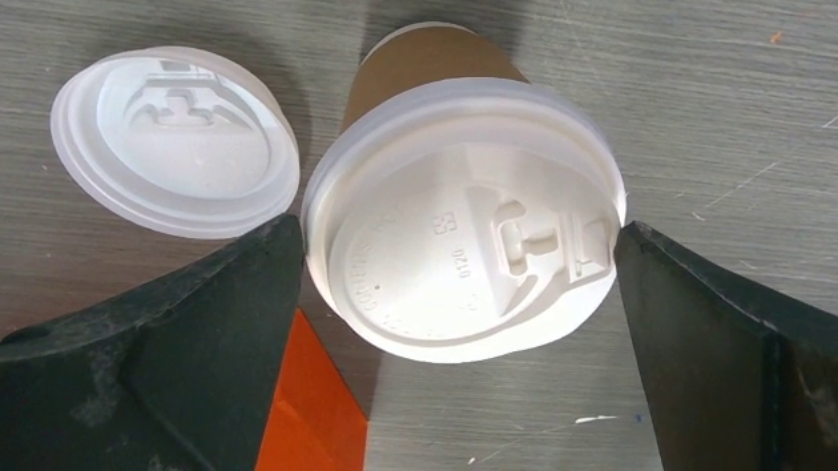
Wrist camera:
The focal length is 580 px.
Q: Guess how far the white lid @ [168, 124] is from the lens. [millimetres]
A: 231
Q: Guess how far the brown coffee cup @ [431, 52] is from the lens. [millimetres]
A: 186
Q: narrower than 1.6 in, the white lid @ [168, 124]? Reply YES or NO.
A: NO.
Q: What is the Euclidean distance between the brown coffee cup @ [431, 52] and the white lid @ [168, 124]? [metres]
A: 0.120
